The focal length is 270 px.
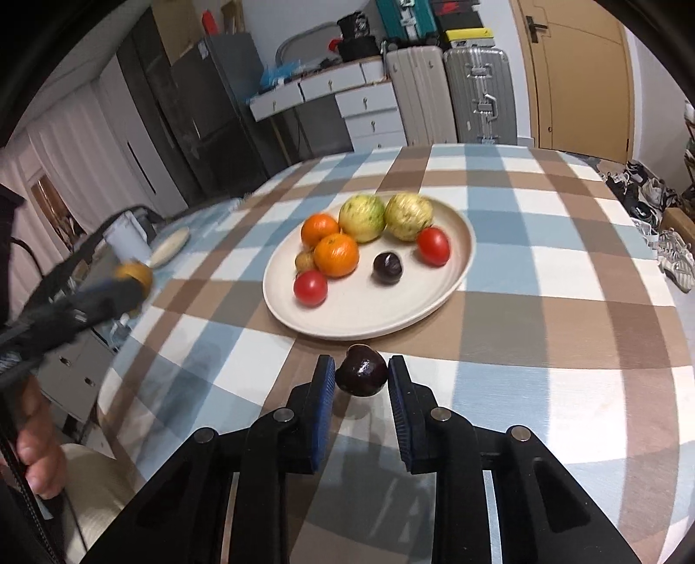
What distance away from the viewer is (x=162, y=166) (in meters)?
2.43

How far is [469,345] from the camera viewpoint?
0.18 metres

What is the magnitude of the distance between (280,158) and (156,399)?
8.195ft

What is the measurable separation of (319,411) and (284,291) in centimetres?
19.2

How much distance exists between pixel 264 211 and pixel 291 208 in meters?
0.07

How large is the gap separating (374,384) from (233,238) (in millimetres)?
401

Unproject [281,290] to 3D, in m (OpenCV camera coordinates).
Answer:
(-0.079, -0.009, 0.259)

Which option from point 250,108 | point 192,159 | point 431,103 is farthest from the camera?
point 192,159

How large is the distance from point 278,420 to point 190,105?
2958 mm

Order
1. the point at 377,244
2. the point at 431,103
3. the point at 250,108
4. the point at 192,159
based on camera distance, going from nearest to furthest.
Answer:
1. the point at 377,244
2. the point at 431,103
3. the point at 250,108
4. the point at 192,159

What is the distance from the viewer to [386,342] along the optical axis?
0.20 m

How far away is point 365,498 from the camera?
0.13 meters

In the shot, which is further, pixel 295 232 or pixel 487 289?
pixel 295 232

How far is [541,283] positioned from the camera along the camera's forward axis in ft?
0.64

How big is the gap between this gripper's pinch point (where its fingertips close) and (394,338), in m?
0.08

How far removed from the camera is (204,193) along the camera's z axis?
2.60 metres

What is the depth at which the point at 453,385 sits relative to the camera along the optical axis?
0.538ft

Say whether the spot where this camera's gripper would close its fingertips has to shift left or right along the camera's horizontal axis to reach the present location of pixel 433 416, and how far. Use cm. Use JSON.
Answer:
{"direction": "right", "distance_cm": 2.2}

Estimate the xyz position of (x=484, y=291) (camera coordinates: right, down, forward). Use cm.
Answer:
(10.6, -0.7, 20.9)

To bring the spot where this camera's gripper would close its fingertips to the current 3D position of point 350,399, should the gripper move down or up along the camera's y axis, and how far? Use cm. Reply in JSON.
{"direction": "down", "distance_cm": 3.4}

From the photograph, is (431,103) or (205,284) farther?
(431,103)

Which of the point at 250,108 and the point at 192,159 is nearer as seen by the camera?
the point at 250,108

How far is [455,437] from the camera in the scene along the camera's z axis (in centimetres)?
6.6

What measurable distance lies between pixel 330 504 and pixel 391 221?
243 millimetres

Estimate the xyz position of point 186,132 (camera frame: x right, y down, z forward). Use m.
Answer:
(-1.823, -1.757, 1.925)

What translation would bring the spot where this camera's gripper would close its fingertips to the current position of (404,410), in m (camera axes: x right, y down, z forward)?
(0.014, 0.001, -0.045)

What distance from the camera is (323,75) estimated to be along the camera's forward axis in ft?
4.24
